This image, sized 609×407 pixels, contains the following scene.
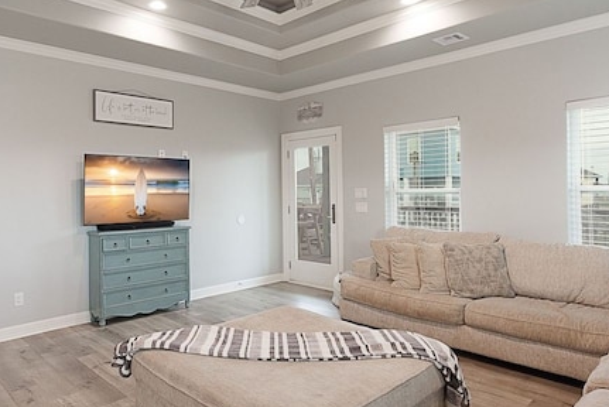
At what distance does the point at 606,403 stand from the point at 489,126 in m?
3.01

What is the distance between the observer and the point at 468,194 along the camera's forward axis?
458 cm

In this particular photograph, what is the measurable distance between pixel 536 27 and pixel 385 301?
2673mm

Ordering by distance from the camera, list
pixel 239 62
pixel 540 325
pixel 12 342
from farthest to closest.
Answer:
pixel 239 62 → pixel 12 342 → pixel 540 325

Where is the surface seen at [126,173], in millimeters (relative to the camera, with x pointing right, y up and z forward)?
(-1835, 312, 4427)

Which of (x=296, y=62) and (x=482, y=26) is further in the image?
(x=296, y=62)

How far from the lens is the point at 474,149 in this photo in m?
4.51

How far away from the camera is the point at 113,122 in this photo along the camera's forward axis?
4.51 m

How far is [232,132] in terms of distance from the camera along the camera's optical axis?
5662mm

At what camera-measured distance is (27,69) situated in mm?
3888

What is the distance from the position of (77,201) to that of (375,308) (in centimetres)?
304

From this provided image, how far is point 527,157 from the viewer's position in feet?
13.7

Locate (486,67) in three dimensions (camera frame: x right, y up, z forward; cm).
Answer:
(172, 130, 438)

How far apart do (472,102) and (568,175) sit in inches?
42.8

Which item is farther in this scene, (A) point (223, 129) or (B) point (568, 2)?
(A) point (223, 129)

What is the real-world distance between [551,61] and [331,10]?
6.46 ft

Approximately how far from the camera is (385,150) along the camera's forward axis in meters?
5.18

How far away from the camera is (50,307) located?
4079 mm

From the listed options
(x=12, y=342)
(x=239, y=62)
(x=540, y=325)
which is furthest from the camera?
(x=239, y=62)

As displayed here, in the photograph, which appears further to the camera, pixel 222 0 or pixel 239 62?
pixel 239 62

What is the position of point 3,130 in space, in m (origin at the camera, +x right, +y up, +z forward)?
(-2.70, 0.65, 3.76)

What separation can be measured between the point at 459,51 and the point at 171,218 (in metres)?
3.45

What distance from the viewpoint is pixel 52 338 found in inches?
151
